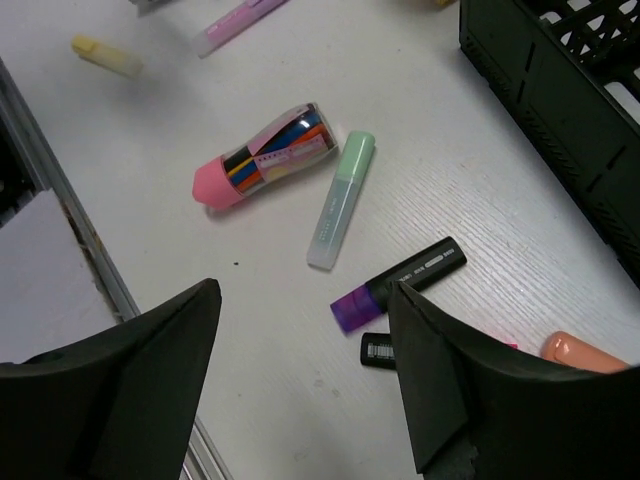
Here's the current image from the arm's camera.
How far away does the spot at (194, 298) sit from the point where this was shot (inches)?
The spot at (194, 298) sits about 4.8 inches away.
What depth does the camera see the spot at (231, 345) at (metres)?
I'd estimate 0.330 metres.
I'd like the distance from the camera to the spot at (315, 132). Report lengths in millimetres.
The depth is 313 millimetres.
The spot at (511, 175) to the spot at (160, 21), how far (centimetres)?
Straight line: 43.7 centimetres.
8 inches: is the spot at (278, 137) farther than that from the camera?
yes
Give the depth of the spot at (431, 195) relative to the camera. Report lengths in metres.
About 0.310 metres from the camera.
